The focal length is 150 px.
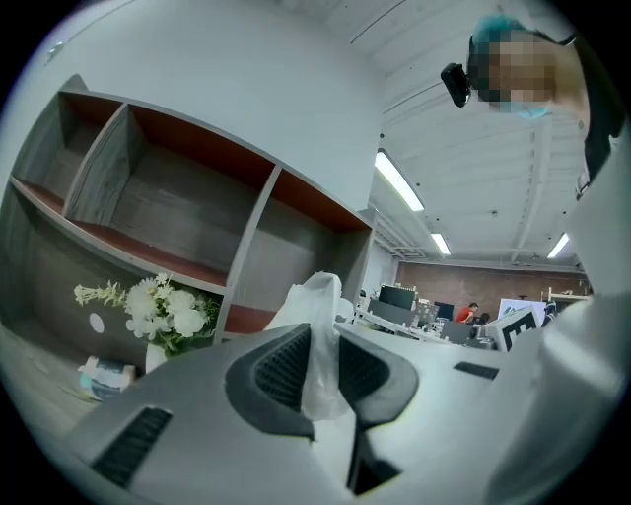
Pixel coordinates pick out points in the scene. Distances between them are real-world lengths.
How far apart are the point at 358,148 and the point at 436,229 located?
11.466 ft

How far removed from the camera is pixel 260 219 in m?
0.321

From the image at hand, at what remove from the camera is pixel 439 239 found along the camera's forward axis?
2572 millimetres

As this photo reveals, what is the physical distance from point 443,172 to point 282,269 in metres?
2.351

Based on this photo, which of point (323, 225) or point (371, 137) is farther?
point (371, 137)

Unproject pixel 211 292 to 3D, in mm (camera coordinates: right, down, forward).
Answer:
(-156, 60, 191)

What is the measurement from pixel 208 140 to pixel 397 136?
76.29 inches

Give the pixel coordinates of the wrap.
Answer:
[317, 340]

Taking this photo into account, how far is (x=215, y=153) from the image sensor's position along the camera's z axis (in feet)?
0.659

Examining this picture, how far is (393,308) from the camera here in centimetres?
203.9

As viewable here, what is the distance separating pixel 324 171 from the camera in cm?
41.4

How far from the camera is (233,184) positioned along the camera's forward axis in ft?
0.930

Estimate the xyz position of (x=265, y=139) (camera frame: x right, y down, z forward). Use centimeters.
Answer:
(-12.7, -28.4, 31.0)

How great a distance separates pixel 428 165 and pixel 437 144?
353mm

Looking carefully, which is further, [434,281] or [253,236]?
[434,281]

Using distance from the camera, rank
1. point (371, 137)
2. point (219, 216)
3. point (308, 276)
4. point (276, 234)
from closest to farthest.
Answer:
1. point (219, 216)
2. point (276, 234)
3. point (308, 276)
4. point (371, 137)

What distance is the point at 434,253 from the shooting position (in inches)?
149.91

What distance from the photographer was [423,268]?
13.855 feet
